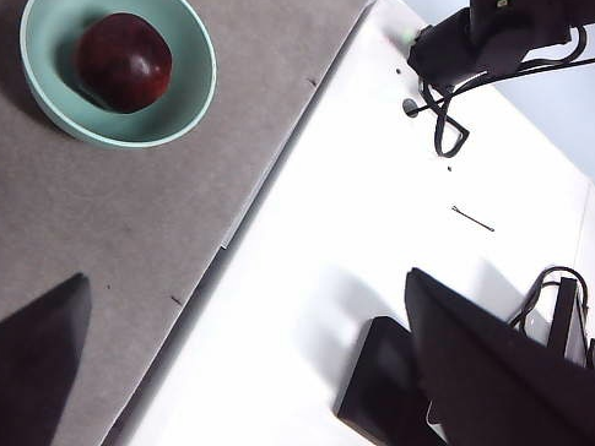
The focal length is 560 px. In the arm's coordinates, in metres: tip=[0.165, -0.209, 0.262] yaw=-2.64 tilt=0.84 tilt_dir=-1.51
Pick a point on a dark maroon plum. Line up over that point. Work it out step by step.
Dark maroon plum: at (122, 54)
Spot straight below the gripper: (71, 344)
Offset right in the picture ~ 0.001 m
Offset up in the picture ~ 0.162 m
Picture right, in the arm's axes = (cos(yaw), sin(yaw)) = (cos(-2.64), sin(-2.64)) = (-0.877, -0.481)
Picture up, in the arm's axes = (-sin(yaw), cos(yaw)) = (0.481, -0.877)
Move = offset right * picture right + offset up * picture up = 0.001 * (-0.877, -0.481) + 0.162 * (0.481, -0.877) = (0.077, -0.143) m
Goal = tip + move = (0.165, -0.209) + (0.077, -0.143) = (0.242, -0.352) m
Length of the move = sqrt(0.077**2 + (-0.143)**2) = 0.162 m
Already lined up (within 0.02 m)? 0.162 >= 0.02, so no
